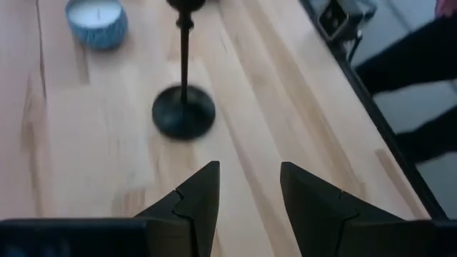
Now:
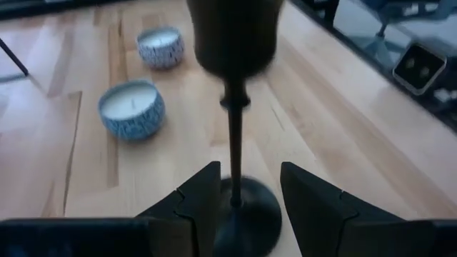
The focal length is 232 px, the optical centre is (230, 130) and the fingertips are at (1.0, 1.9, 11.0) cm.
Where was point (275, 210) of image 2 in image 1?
[211, 113]
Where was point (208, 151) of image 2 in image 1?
[165, 65]
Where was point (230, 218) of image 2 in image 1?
[180, 110]
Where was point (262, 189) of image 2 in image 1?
[203, 96]
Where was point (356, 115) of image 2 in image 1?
[284, 51]
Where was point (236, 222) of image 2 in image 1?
[183, 113]
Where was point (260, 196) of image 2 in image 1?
[202, 101]
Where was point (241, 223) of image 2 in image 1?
[187, 114]
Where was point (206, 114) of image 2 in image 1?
[164, 32]
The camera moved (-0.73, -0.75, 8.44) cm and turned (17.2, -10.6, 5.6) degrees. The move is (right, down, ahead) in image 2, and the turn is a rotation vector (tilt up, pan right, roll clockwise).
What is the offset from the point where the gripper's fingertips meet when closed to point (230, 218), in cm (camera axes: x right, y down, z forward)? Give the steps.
Match in image 1: (180, 110)
Lens distortion: small
Corrected for the turn = (180, 110) rotated by (-17.2, 10.6, -5.6) degrees = (225, 183)
Disparity in y = 183 - 218 = -35 px
Pixels from centre = 183 - 130 = 53 px
Depth = (focal length * move down - pixels from centre * move ahead) / disparity = (232 * (-0.75) - 53 * 8.44) / (-35) = (-174 - 447.32) / (-35) = -621.32 / (-35) = 17.8 cm
Right of the camera = (x - centre x) * depth / focal length = (230 - 230) * 17.8 / 232 = 0.0 cm
Down from the camera = (y - centre y) * depth / focal length = (218 - 130) * 17.8 / 232 = 6.8 cm
From the fingertips = (right, down, depth) - fingertips = (0.0, 6.8, 17.8) - (1.0, 1.9, 11.0) = (-1.0, 4.9, 6.8) cm
Between the fingers? no
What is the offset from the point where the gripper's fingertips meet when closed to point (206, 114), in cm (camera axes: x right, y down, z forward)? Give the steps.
Match in image 1: (164, 32)
Lens distortion: small
Corrected for the turn = (164, 32) rotated by (-17.2, 10.6, -5.6) degrees = (207, 113)
Disparity in x = 207 - 206 = 1 px, too small to triangulate
Depth ~ 28.2 cm
Right of the camera = (x - centre x) * depth / focal length = (206 - 230) * 28.2 / 232 = -2.9 cm
Down from the camera = (y - centre y) * depth / focal length = (114 - 130) * 28.2 / 232 = -1.9 cm
From the fingertips = (right, down, depth) - fingertips = (-2.9, -1.9, 28.2) - (1.0, 1.9, 11.0) = (-3.9, -3.8, 17.2) cm
Between the fingers? no
